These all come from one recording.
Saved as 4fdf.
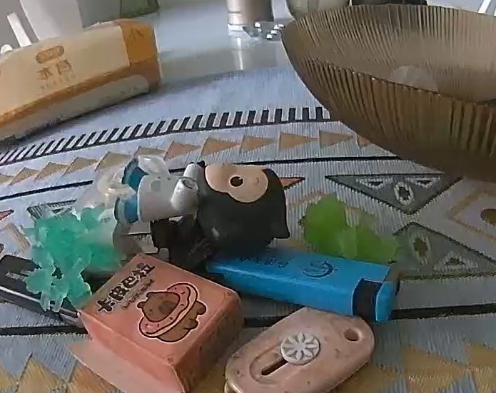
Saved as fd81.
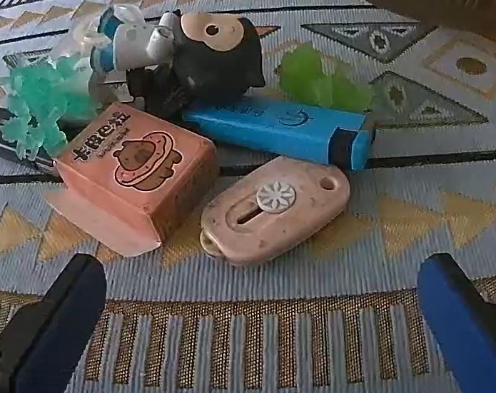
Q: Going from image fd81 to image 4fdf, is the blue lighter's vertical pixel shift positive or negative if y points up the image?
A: negative
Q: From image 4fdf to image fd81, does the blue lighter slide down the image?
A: no
